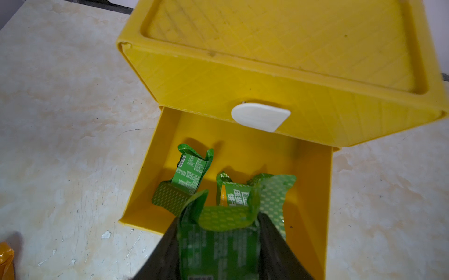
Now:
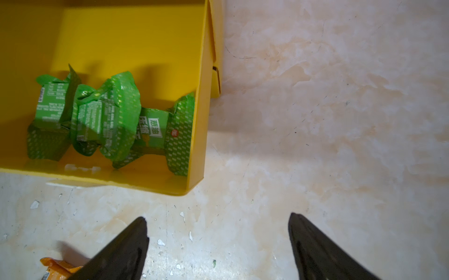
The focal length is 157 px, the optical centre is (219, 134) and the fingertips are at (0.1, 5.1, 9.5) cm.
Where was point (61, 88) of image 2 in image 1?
[199, 163]
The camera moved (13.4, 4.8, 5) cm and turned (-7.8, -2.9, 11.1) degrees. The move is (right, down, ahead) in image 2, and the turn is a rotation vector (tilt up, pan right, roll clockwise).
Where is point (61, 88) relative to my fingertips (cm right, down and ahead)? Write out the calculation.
Same point in image 1: (199, 163)
Lens distortion: small
With the camera's turn undone = (199, 163) rotated by (7.8, 2.9, -11.1) degrees = (211, 144)
Parallax in x = 211 − 61 = 150 px
Pixels from centre = 211 − 219 = -8 px
Depth = (focal length × move right − pixels from centre × move ahead) / parallax = (157 × 13.4 − (-8) × 5) / 150 = (2103.8 − (-40)) / 150 = 2143.8 / 150 = 14.3 cm
Right of the camera ≈ -14.4 cm
Down from the camera ≈ -3.9 cm
From the fingertips = (right, down, depth) − fingertips = (-14.4, -3.9, 14.3) − (0.1, 5.1, 9.5) = (-14.5, -9.0, 4.8) cm
Is that point where the fingertips would close? no
